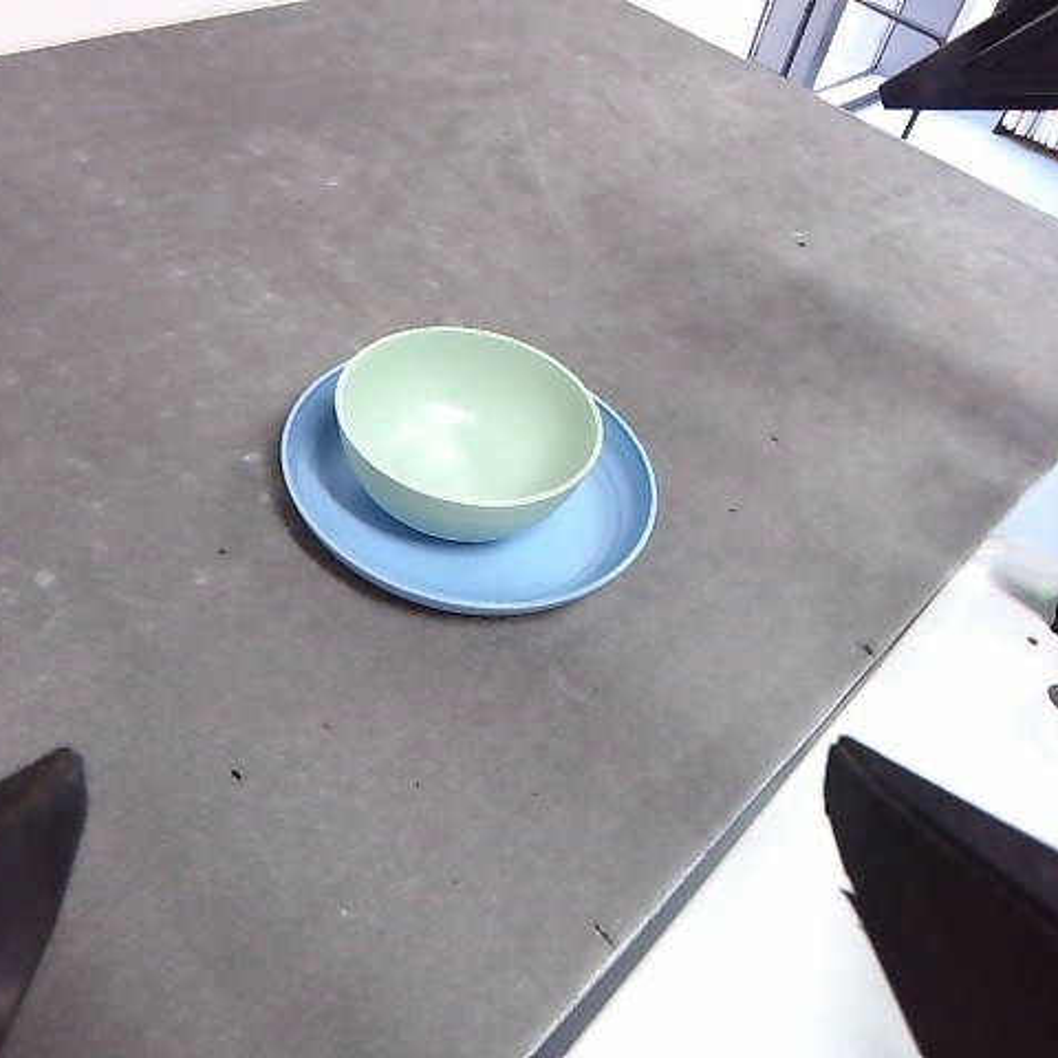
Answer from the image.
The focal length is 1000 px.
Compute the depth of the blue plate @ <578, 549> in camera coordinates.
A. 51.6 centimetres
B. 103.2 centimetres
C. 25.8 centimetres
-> A
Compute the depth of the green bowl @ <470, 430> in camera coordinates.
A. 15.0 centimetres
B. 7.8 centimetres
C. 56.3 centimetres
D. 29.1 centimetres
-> C
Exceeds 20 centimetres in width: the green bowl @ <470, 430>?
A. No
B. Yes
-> A
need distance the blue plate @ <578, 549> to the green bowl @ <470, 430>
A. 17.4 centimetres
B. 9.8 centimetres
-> B
